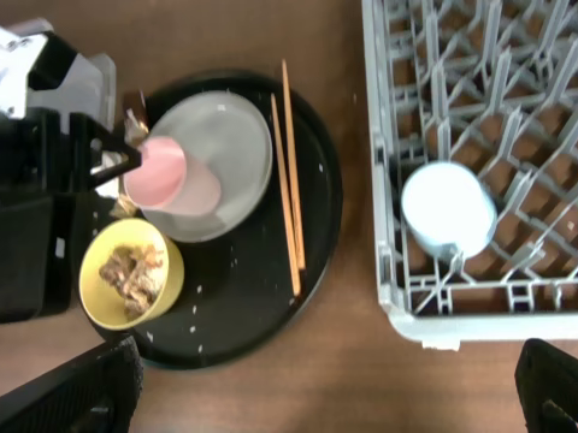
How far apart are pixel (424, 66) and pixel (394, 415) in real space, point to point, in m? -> 0.352 m
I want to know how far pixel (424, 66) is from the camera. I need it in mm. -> 406 mm
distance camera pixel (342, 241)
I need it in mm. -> 411 mm
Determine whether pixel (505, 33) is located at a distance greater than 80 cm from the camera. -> No
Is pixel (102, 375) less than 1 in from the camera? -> No
